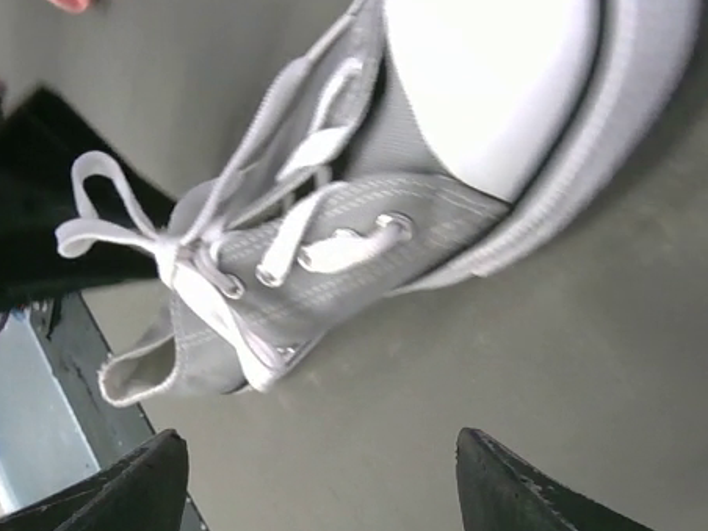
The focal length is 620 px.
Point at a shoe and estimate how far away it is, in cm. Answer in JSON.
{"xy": [450, 126], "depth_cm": 14.6}
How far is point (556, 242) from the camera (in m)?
0.182
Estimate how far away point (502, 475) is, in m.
0.114
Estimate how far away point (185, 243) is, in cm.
20.1
